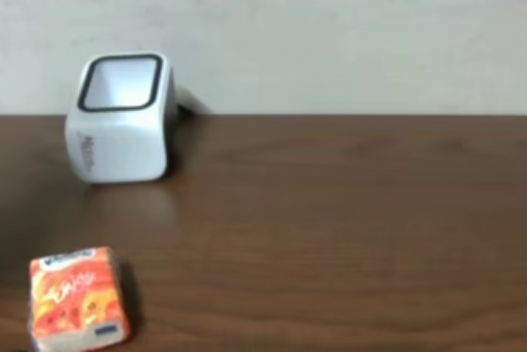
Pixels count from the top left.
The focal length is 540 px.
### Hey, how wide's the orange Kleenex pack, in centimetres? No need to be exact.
5 centimeters

